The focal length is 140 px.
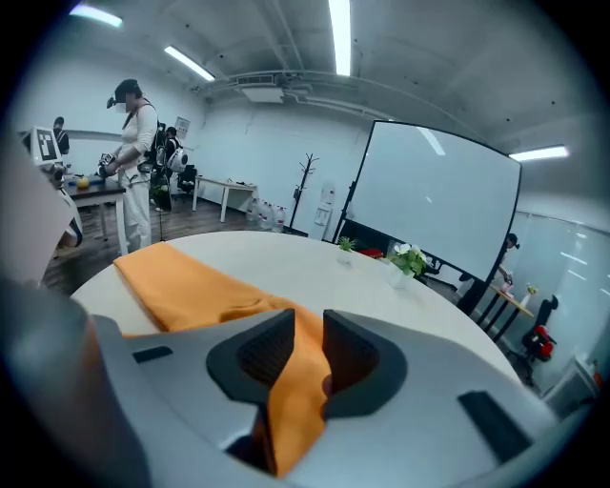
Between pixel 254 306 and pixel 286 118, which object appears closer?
pixel 254 306

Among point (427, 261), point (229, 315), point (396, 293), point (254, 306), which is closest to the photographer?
point (229, 315)

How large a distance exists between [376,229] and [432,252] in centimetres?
42.0

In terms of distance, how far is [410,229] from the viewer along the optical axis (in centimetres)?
86.7

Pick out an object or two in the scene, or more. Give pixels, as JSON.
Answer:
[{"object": "orange cloth", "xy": [300, 382]}]

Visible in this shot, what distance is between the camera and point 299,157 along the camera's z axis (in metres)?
2.77

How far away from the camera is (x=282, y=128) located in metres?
2.71

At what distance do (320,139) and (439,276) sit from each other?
4.33 metres

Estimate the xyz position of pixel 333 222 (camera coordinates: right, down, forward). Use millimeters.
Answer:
(480, -387, 2899)

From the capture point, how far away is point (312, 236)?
9.613 feet

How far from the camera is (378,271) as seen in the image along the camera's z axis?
51.3 centimetres

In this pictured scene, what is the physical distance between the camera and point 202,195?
11.147 feet

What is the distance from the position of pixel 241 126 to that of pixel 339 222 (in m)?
3.74

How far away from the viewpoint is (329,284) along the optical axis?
0.34m

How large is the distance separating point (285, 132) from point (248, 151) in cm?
97.9

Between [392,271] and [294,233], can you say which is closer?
[392,271]

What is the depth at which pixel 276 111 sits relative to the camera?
103.84 inches

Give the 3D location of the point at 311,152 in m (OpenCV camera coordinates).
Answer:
(0.031, -1.867, 2.714)
